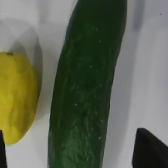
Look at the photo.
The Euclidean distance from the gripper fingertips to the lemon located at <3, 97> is 2.5 in.
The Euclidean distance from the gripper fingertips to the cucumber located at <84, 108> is 1.8 in.
